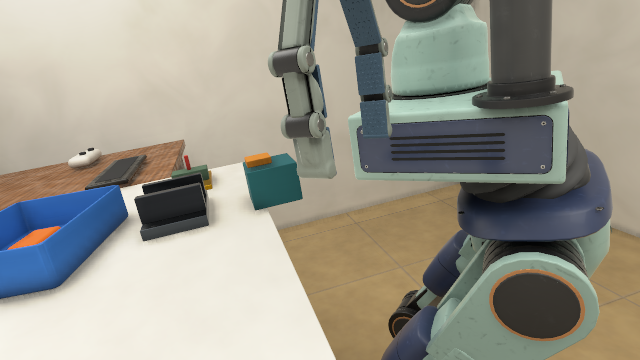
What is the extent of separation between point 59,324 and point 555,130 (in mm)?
606

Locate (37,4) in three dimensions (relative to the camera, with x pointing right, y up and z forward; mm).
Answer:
(-1367, 849, 1880)

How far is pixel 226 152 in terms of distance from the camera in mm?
2299

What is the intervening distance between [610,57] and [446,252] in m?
1.607

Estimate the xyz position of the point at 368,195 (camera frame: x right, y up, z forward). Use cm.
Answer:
(32.8, -10.5, 262.7)

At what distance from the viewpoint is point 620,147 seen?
1.784 meters

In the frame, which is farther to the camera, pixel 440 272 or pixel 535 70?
pixel 440 272

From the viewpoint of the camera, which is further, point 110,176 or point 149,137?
point 149,137

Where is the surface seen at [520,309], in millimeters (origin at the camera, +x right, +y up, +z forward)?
(217, -140, 421)

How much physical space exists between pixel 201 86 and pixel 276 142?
53.1 centimetres

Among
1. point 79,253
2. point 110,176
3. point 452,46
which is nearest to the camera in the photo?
point 452,46

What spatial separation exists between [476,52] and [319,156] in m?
0.335

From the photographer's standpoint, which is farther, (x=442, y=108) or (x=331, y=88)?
(x=331, y=88)

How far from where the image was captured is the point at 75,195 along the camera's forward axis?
0.839 meters

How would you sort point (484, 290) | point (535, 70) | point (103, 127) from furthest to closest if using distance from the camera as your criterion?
1. point (103, 127)
2. point (484, 290)
3. point (535, 70)

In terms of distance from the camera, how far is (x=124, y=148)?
2144mm

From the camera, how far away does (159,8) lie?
2.023 m

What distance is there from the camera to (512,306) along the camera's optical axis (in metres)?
0.424

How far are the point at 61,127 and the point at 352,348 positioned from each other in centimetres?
183.0

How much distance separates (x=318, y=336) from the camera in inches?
15.59

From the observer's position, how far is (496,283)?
426 millimetres

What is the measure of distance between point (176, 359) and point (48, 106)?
210.7 cm

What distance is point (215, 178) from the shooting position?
3.492 ft
